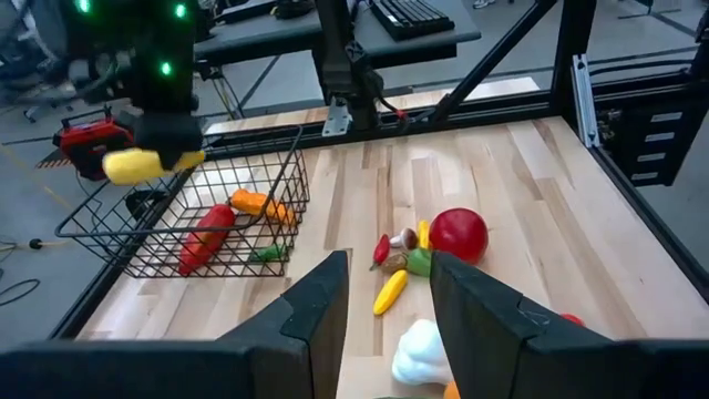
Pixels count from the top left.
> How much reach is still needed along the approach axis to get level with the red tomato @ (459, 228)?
27.9 cm from the fingertips.
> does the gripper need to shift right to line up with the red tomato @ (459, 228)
yes
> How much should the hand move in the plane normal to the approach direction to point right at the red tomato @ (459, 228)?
It's 10.5 cm right and 11.2 cm down in the gripper's frame.
